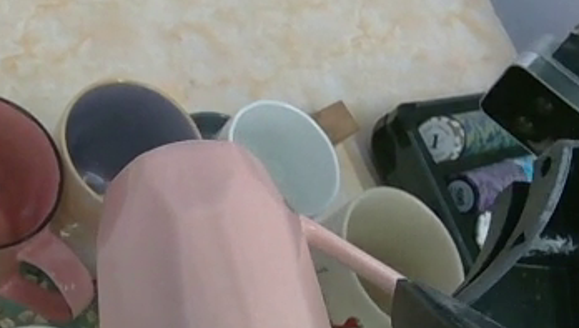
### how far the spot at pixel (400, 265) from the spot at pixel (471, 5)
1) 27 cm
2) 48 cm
2) 48 cm

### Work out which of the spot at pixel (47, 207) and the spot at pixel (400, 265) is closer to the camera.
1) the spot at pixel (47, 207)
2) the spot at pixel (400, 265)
1) the spot at pixel (47, 207)

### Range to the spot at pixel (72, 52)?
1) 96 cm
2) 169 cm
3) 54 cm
3) 54 cm

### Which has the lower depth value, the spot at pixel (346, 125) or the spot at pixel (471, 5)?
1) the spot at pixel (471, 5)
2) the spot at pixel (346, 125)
2) the spot at pixel (346, 125)

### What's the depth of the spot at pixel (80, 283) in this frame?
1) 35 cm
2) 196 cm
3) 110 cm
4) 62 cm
1) 35 cm

